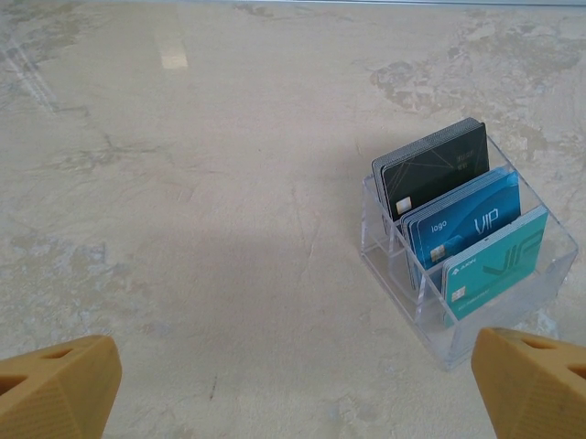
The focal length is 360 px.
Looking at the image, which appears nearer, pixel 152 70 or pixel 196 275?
pixel 196 275

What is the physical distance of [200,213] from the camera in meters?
0.283

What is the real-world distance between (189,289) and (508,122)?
1.088 feet

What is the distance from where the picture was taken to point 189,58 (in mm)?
387

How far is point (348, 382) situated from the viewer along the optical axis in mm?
220

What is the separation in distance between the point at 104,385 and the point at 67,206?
241 mm

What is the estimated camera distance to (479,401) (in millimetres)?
216

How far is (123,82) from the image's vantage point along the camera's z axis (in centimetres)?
36.4

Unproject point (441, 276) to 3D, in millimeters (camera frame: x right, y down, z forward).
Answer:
(89, 35, 209)

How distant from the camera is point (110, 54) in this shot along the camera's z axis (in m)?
0.389

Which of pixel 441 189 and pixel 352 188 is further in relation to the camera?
pixel 352 188

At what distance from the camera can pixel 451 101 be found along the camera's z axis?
35.8 cm

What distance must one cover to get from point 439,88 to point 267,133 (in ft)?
0.623

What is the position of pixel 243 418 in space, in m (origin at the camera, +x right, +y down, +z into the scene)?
(-0.027, 0.119, 0.209)

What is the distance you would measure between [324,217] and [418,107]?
16.4cm

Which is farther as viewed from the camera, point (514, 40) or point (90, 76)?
point (514, 40)

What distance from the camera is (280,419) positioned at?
0.684 ft

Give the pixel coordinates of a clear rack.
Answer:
[398, 265]
